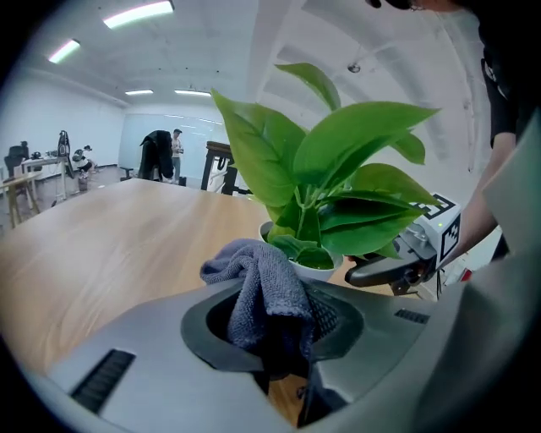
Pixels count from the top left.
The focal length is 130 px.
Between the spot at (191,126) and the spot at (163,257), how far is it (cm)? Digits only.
545.1
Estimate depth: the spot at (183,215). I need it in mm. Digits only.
339
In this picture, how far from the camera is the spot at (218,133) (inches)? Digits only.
163.8
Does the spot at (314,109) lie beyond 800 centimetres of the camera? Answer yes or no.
no
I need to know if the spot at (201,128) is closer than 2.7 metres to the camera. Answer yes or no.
no
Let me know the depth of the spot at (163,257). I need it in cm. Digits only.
18.3
